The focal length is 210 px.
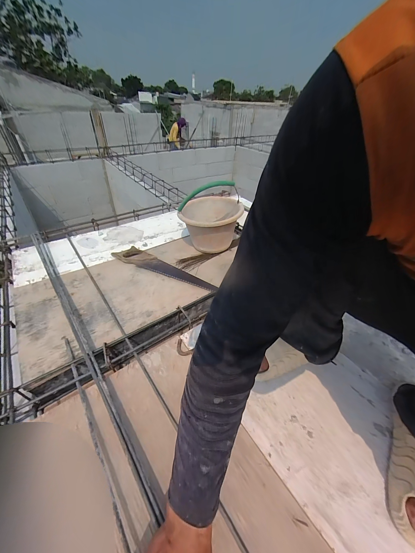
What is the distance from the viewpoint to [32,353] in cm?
52.9

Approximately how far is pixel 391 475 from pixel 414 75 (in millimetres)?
582

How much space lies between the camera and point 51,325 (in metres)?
0.59

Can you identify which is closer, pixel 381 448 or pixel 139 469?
pixel 139 469

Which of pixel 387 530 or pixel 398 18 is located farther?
pixel 387 530

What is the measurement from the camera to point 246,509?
343 millimetres

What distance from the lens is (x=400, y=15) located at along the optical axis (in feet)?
0.38

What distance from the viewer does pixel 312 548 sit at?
0.32 metres

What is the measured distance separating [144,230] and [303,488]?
1007 mm

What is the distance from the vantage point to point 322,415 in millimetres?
467

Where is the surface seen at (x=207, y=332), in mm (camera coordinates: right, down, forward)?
(-1, 68, 261)

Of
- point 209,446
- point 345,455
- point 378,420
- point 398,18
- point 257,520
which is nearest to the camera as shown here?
point 398,18

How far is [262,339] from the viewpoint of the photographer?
0.24 metres

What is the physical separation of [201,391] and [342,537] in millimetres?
362

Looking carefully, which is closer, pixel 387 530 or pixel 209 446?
pixel 209 446

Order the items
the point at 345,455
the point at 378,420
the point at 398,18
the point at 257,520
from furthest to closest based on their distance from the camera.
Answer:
the point at 378,420
the point at 345,455
the point at 257,520
the point at 398,18

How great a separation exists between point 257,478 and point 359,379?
345mm

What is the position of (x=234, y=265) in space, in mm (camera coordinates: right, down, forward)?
(30, -13, 245)

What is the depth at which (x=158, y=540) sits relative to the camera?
10.43 inches

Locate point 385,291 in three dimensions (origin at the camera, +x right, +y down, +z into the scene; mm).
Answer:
(268, 23, 323)

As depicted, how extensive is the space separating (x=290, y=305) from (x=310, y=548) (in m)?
0.40

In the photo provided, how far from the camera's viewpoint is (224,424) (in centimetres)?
25.8

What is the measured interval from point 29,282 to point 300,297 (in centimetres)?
85.9
